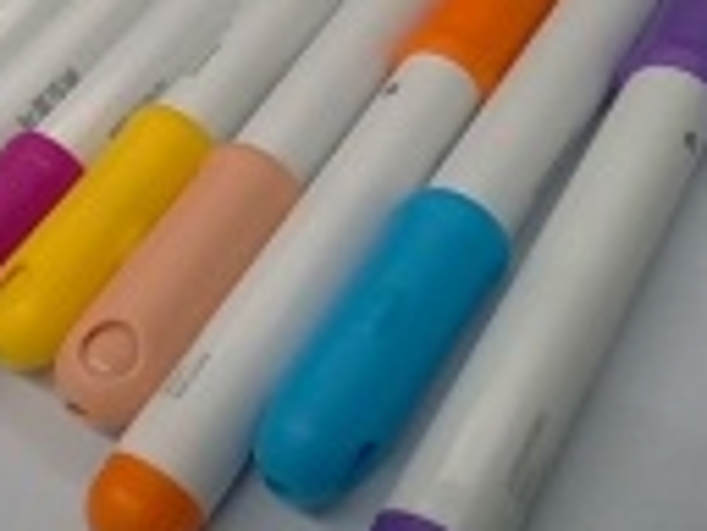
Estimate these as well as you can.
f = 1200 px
Operator: What's the depth of the point at (x=555, y=351) in this frame?
Robot: 15.5cm
Operator: Would you say the point at (x=637, y=456) or the point at (x=477, y=85) is farther from the camera?
Robot: the point at (x=477, y=85)
Operator: Is the point at (x=284, y=351) nearer to the point the photo was taken from than the point at (x=516, y=63)?
Robot: yes
Operator: Give me the range from the camera to the point at (x=57, y=129).
Robot: 19.0cm
Operator: How far does the camera sit from the point at (x=499, y=129)?
Robot: 17.8cm
